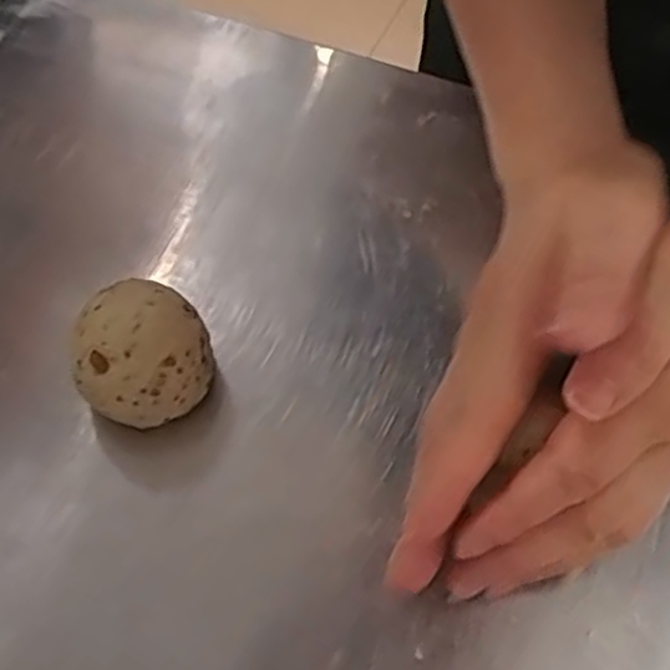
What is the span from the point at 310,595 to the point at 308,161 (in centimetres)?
32.5

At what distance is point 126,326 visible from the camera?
0.904 feet

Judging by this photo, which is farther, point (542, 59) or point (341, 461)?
point (341, 461)

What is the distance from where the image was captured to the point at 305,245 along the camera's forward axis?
54.1 cm

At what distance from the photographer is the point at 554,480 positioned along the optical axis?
23.5cm

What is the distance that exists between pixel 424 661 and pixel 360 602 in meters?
0.065

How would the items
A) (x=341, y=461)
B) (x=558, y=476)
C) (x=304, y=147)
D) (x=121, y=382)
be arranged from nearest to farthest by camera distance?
(x=558, y=476) < (x=121, y=382) < (x=304, y=147) < (x=341, y=461)

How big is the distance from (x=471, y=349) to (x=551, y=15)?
0.137m

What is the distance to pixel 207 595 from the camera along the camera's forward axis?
56.6cm

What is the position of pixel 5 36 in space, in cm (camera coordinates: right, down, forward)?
(-17.5, -15.9, 42.8)

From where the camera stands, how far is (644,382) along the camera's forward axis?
22.6 centimetres

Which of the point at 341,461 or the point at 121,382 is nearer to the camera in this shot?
the point at 121,382

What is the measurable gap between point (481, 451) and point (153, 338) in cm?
12.0

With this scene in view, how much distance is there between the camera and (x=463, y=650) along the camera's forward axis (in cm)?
61.1

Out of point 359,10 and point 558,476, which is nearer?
point 558,476

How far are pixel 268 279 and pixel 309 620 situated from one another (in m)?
0.263

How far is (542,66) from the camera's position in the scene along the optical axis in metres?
0.298

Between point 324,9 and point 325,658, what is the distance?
1580 millimetres

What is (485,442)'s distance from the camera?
23.7cm

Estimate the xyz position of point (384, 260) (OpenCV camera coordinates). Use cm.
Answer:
(2.1, -3.2, 35.0)

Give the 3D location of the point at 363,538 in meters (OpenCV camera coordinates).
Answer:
(0.022, 0.164, 0.640)

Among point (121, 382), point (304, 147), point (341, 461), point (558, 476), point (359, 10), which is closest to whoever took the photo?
point (558, 476)

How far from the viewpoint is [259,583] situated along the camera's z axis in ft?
1.959
